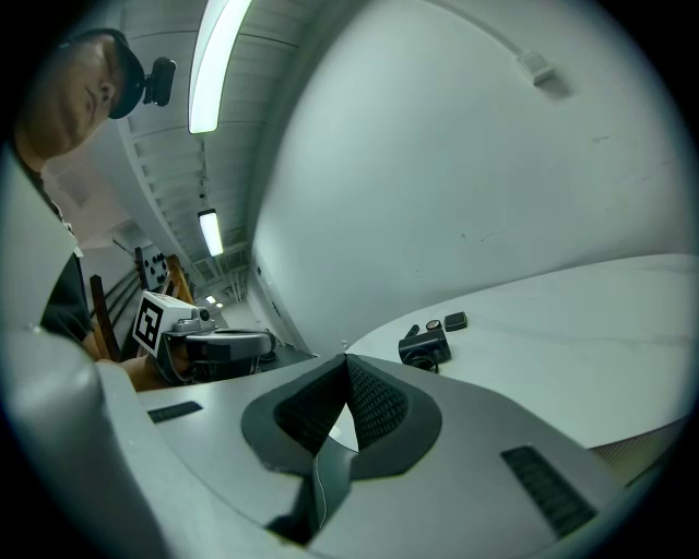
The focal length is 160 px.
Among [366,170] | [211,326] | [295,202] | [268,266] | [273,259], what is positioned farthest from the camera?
[268,266]

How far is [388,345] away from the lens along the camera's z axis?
54.2 cm

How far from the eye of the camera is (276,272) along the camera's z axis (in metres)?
2.173

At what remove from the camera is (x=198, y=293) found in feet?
11.201

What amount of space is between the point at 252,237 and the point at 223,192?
93.7 cm

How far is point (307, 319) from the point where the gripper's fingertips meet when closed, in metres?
2.014

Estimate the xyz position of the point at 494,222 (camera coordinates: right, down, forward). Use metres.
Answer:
(0.473, -0.179, 0.429)

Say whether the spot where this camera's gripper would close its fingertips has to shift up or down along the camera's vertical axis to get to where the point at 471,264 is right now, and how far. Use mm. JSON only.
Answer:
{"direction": "up", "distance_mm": 96}

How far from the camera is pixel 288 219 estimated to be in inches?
54.55

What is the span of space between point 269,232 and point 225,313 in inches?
154.38

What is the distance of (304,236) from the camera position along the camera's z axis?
1298 millimetres

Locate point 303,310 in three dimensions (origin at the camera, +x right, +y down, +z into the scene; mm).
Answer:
(-586, 423, 1971)

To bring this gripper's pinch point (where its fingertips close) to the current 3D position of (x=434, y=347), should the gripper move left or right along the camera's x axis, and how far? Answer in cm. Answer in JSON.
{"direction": "right", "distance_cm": 19.7}

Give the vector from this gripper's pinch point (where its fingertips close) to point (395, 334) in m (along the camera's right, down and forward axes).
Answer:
(0.176, 0.165, 0.479)

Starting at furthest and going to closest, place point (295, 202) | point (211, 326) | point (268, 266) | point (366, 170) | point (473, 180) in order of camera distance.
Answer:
point (268, 266) → point (295, 202) → point (366, 170) → point (473, 180) → point (211, 326)

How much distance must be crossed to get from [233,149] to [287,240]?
1.116 meters

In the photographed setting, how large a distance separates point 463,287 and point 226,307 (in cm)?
562.9

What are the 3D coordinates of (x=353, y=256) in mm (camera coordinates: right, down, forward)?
(16, -122, 979)

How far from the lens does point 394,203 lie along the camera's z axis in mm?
666

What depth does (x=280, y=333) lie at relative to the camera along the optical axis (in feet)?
12.868

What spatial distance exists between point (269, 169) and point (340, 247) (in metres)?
1.138

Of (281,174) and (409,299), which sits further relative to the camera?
(281,174)

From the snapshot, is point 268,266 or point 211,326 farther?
point 268,266

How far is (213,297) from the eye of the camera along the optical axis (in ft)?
12.587

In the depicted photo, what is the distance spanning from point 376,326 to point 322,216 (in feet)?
2.690

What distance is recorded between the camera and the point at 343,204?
2.862 ft

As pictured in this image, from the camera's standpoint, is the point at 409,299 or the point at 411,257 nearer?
the point at 411,257
